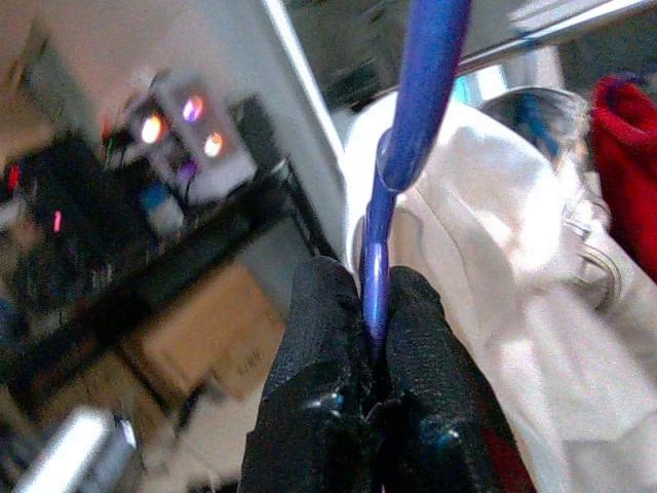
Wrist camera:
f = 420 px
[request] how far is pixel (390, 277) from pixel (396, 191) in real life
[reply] 1.9 centimeters
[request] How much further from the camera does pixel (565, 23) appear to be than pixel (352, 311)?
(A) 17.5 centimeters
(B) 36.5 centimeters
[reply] B
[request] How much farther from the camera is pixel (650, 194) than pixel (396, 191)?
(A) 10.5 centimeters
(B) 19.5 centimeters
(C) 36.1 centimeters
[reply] C
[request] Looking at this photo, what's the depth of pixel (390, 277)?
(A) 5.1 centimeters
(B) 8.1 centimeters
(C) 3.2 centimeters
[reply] B
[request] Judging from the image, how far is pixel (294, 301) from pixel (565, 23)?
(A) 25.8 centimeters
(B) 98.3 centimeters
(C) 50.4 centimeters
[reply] C
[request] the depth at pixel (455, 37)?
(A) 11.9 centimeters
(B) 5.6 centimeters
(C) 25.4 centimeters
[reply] B
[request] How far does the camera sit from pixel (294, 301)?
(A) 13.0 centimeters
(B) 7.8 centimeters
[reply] B
